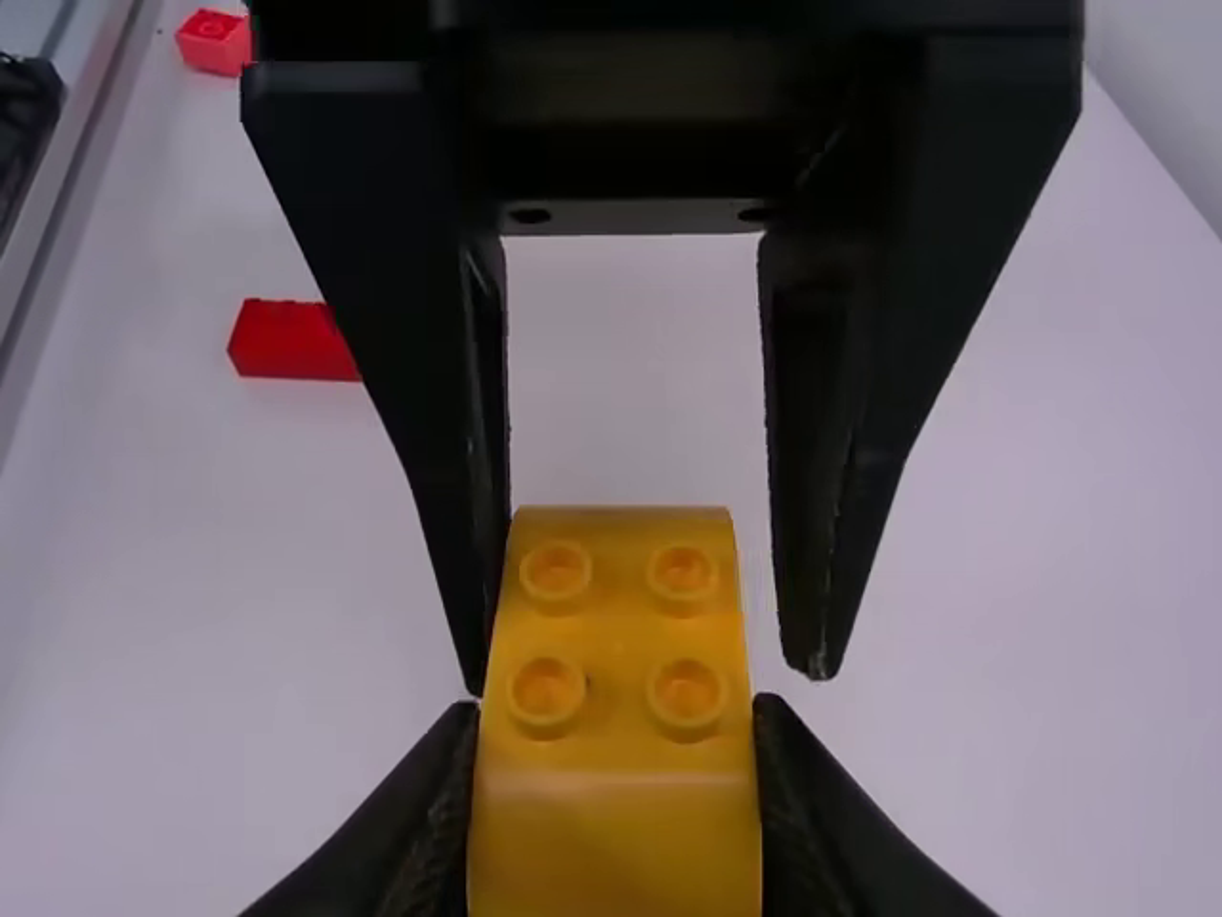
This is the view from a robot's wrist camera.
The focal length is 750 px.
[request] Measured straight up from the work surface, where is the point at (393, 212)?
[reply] It's 9.2 inches up.
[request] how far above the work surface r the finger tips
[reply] I'd estimate 7.3 inches.
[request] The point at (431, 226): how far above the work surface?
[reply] Its height is 9.1 inches.
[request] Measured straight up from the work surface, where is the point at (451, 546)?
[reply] It's 7.9 inches up.
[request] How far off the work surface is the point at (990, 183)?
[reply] It's 9.4 inches up.
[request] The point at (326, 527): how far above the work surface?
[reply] It's 0.0 inches up.
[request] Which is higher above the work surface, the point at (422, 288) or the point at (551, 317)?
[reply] The point at (422, 288) is higher.
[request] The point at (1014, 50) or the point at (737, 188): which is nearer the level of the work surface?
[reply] The point at (737, 188) is lower.
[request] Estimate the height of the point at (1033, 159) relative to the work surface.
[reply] Its height is 9.5 inches.
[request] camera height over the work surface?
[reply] The camera is at 11.2 inches.
